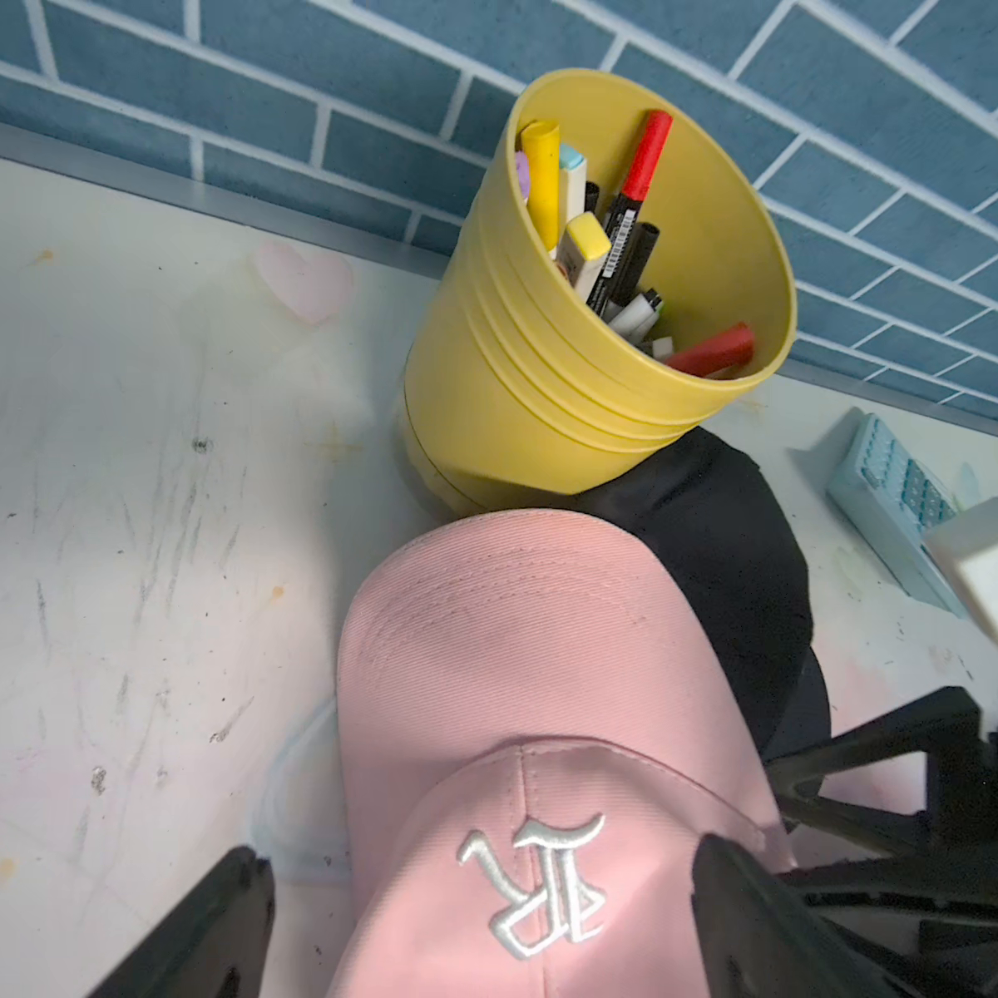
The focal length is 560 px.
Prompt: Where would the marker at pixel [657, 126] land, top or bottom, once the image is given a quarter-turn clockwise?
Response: bottom

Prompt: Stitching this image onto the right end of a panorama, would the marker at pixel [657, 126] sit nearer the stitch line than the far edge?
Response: no

